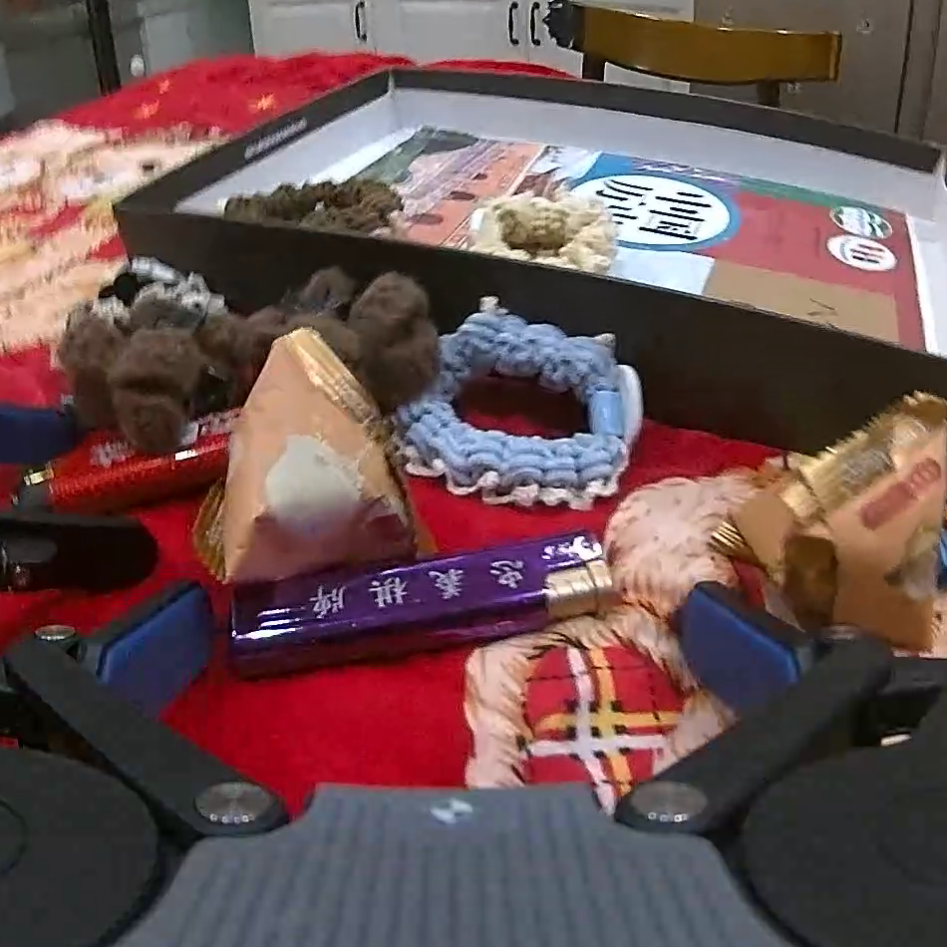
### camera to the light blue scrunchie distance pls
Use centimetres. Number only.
18.2

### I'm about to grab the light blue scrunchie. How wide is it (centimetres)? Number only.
5.6

